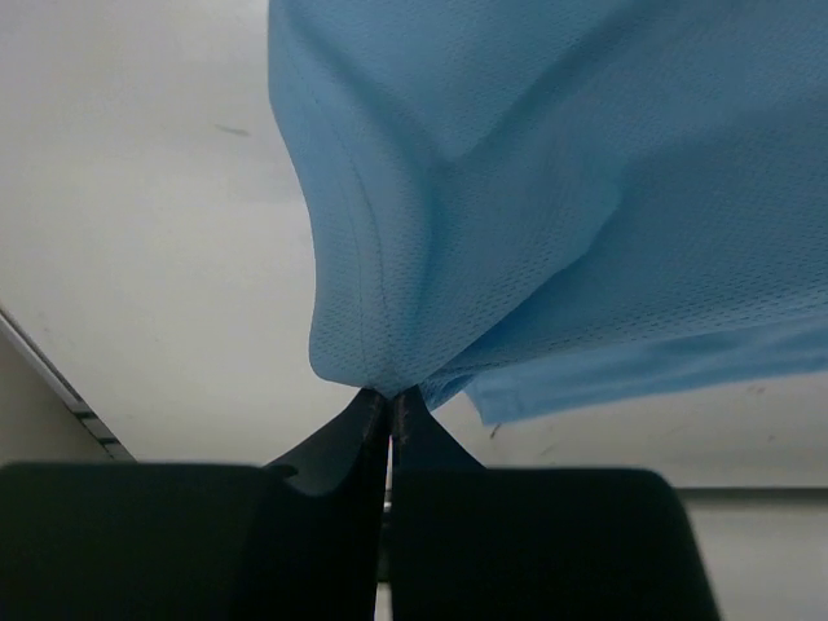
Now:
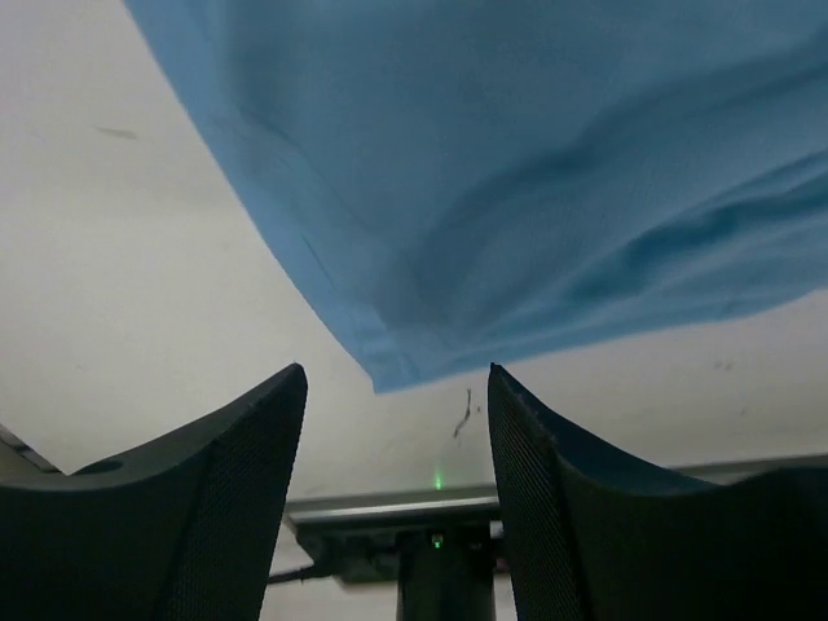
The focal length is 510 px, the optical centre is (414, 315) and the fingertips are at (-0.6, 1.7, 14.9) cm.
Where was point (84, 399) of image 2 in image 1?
[156, 374]
